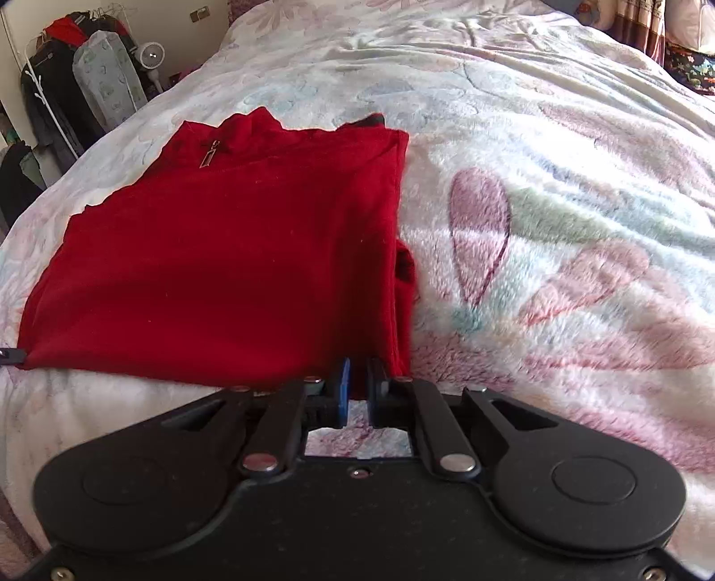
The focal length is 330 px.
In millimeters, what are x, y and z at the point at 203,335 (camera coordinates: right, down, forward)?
(-92, 29, 180)

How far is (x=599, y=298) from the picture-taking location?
149mm

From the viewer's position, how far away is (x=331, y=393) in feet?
0.325

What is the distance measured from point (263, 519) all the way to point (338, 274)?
0.490 feet

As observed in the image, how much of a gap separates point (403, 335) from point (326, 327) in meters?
0.038

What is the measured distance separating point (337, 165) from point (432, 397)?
21.0 centimetres

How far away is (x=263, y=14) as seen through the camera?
1.168 m

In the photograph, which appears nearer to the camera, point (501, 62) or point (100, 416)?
point (100, 416)

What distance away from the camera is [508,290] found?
0.166 meters

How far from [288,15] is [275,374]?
166.4 centimetres

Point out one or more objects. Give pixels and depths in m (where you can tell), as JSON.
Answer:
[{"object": "red garment", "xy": [224, 264], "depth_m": 0.204}, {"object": "floral fleece blanket", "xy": [559, 201], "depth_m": 0.198}, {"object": "clothes rack", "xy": [67, 76]}]

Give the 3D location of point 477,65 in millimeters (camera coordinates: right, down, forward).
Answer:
(193, -360, 427)

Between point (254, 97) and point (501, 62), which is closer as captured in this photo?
point (501, 62)

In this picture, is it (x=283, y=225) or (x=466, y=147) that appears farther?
(x=466, y=147)

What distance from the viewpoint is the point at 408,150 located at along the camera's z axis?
27.3cm

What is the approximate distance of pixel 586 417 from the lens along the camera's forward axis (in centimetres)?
11.5

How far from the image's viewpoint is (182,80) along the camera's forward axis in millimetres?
1046

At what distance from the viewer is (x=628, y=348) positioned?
12.7cm
